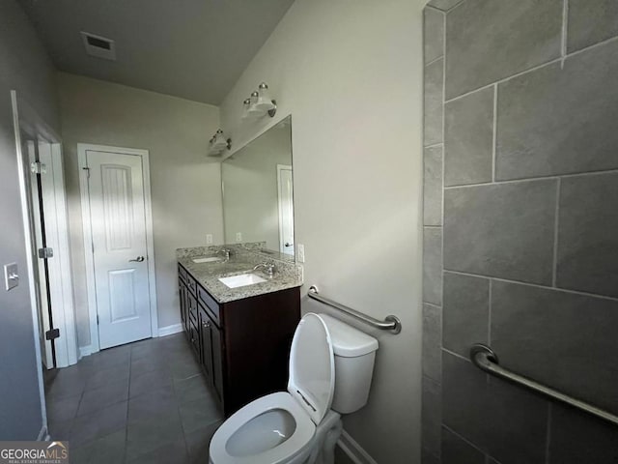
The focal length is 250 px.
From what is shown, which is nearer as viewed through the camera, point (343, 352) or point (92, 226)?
point (343, 352)

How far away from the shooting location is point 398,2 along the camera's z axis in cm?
104

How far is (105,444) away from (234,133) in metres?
2.70

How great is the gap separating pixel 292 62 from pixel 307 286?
5.10 ft

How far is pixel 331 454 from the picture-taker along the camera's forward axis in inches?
49.4

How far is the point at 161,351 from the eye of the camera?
2625 millimetres

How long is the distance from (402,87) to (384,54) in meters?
0.20

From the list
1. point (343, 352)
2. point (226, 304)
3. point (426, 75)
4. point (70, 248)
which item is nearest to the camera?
point (426, 75)

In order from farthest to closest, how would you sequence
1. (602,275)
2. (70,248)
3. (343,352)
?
(70,248)
(343,352)
(602,275)

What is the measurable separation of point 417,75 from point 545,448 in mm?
1269

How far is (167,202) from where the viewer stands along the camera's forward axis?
292 cm

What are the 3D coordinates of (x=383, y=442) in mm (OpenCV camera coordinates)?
(368, 1033, 1254)

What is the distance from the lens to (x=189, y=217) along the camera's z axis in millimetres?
3055

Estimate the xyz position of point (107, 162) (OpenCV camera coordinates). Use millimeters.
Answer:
(-2071, -710, 2623)

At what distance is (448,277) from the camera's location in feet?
3.02

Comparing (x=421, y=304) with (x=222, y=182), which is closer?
(x=421, y=304)

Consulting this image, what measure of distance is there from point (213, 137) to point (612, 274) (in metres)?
3.16

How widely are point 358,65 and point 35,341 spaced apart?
2372 mm

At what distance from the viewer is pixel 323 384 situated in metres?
1.19

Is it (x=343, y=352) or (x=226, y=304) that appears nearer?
(x=343, y=352)

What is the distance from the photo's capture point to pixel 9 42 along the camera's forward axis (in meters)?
1.42

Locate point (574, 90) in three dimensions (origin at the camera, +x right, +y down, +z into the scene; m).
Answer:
(0.65, -0.35, 0.62)

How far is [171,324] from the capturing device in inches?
119
